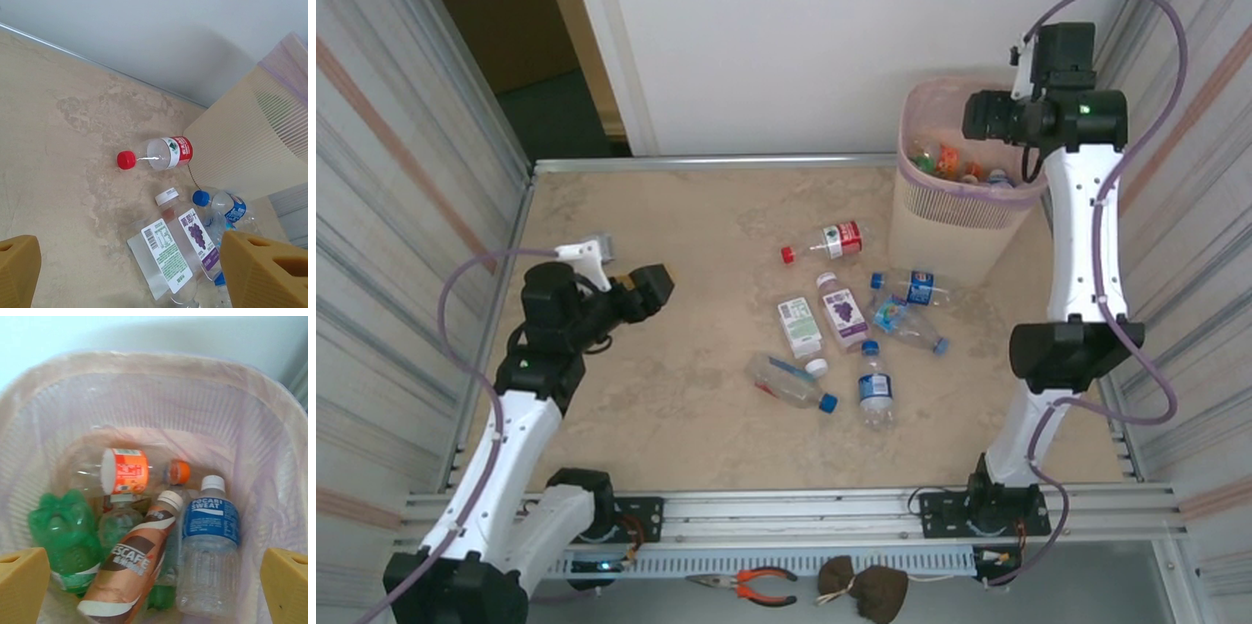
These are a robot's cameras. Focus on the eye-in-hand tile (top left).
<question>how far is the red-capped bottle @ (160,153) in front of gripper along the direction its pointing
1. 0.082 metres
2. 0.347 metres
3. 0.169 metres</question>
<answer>2. 0.347 metres</answer>
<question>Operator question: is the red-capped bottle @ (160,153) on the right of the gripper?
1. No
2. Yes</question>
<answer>2. Yes</answer>
